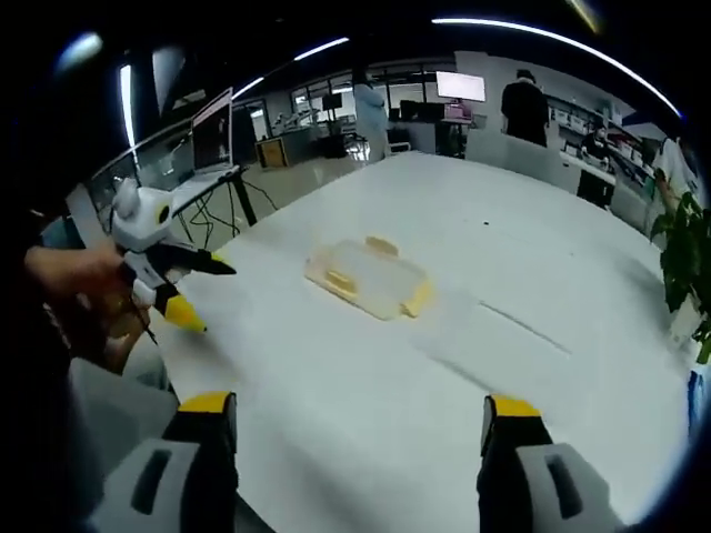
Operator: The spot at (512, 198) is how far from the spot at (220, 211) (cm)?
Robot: 311.0 centimeters.
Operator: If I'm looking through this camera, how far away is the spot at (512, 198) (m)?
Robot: 0.536 meters.
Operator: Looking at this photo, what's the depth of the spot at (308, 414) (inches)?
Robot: 8.2 inches.
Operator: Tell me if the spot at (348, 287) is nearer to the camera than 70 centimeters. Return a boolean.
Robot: True
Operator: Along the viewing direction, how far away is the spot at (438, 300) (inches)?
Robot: 11.8 inches.
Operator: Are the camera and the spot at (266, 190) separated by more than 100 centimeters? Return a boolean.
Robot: True
